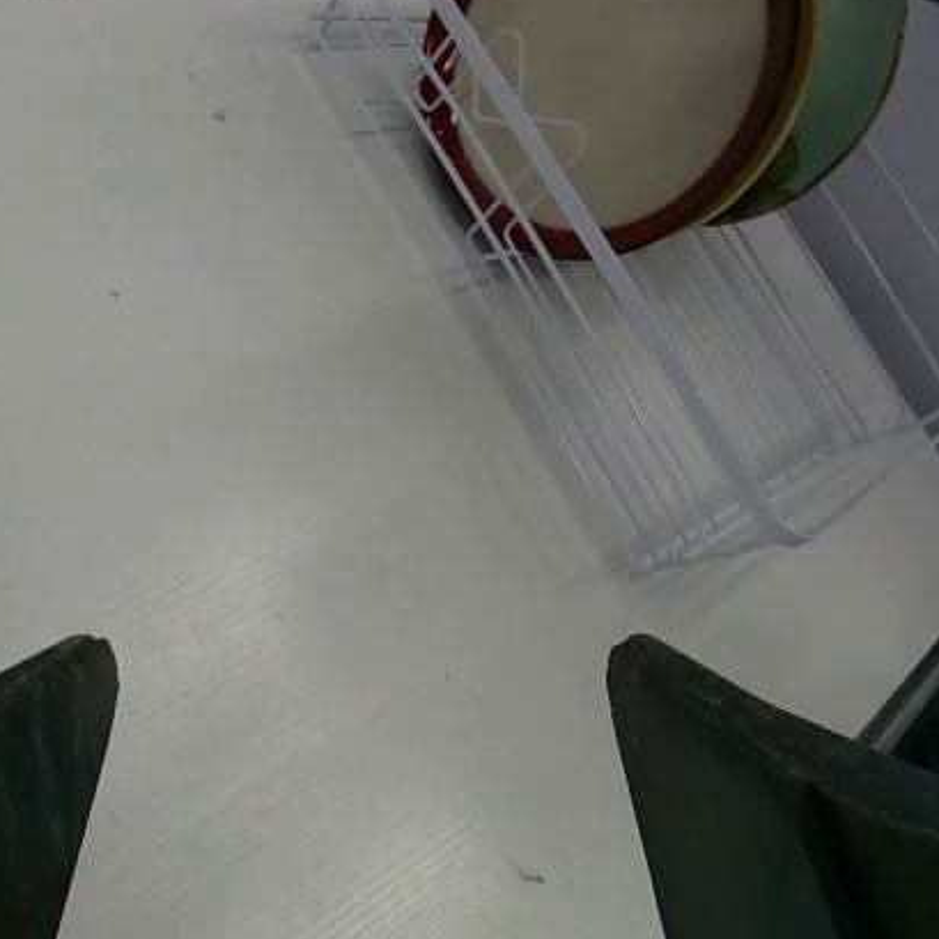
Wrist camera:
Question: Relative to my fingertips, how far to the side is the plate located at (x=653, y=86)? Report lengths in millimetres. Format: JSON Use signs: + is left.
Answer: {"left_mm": -146}

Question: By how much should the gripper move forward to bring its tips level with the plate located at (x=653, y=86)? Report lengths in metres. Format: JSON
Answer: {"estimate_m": 0.415}

